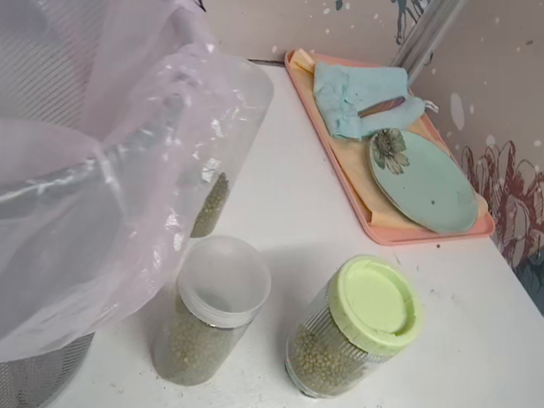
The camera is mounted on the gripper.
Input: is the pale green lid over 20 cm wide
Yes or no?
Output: No
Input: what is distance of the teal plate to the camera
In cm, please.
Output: 72.0 cm
